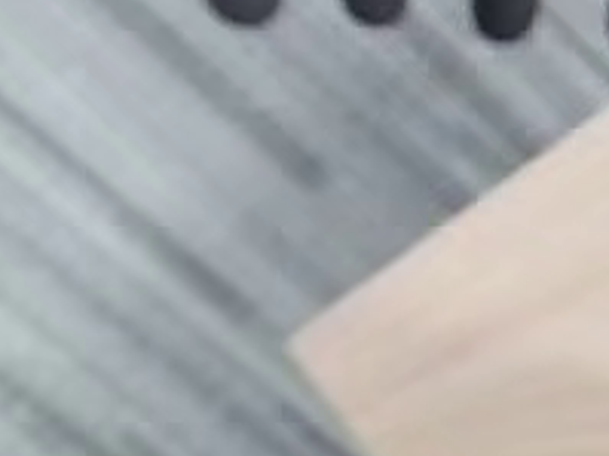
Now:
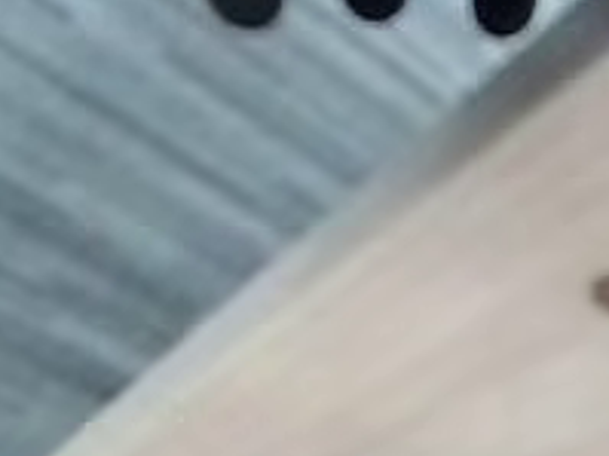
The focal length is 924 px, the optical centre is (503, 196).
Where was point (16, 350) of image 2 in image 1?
[443, 191]
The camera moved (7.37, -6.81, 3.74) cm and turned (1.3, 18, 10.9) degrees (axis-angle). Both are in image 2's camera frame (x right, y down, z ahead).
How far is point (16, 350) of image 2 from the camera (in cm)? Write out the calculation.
Same point in image 1: (443, 191)
Lens distortion: small
With the camera's turn undone = (443, 191) rotated by (-1.3, -18, -10.9) degrees = (139, 254)
Shift in x = 139 - 16 = 123 px
Pixels from centre = 139 - 503 = -364 px
Depth = (focal length * move right - pixels from centre * move ahead) / shift = (924 * 7.37 - (-364) * 3.74) / 123 = (6809.88 - (-1361.36)) / 123 = 8171.24 / 123 = 66.4 cm
